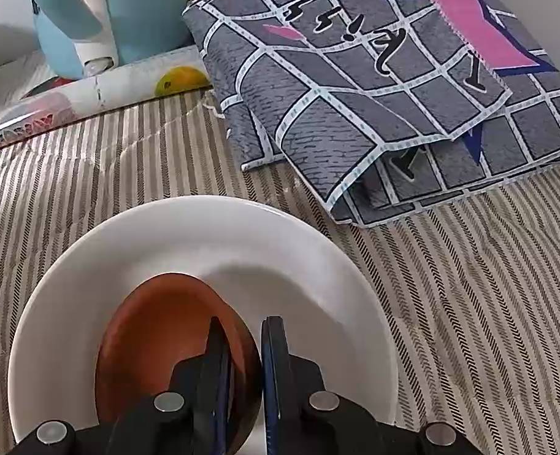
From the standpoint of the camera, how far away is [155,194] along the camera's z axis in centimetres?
21.3

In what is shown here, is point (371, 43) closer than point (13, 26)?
Yes

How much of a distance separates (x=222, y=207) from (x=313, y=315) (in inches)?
1.94

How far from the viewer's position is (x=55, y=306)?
11.4 centimetres

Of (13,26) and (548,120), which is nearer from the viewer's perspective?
(548,120)

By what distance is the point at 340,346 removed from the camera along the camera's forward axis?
11.9cm

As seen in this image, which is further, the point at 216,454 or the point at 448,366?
the point at 448,366

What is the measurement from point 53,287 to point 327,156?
12.1 centimetres

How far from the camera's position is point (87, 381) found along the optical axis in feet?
0.384

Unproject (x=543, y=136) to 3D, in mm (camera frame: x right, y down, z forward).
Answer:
(187, -64, 214)

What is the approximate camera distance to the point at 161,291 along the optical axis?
0.411 ft

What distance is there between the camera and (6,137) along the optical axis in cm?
23.4

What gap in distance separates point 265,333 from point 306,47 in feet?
0.565

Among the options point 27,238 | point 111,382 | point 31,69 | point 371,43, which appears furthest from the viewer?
point 31,69

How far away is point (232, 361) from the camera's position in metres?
0.103

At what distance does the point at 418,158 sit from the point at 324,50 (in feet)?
0.285

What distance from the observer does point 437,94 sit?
0.217 meters

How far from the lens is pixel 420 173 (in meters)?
0.208

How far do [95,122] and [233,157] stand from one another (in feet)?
0.388

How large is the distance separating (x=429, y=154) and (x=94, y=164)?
21.6 cm

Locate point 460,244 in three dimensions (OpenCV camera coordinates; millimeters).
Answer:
(102, 9, 195)

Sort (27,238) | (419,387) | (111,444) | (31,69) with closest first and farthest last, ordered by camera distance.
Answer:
(111,444)
(419,387)
(27,238)
(31,69)

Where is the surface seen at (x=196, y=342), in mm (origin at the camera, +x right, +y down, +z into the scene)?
(-29, 41, 127)
